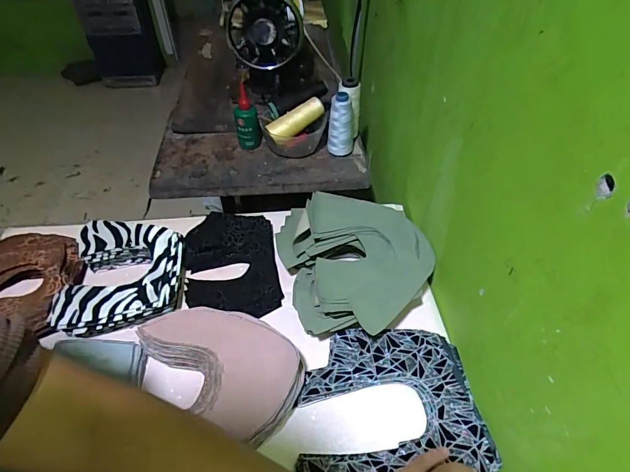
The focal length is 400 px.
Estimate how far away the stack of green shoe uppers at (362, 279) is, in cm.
52.0
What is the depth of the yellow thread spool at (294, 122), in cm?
73.2
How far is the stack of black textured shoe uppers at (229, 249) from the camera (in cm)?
55.6
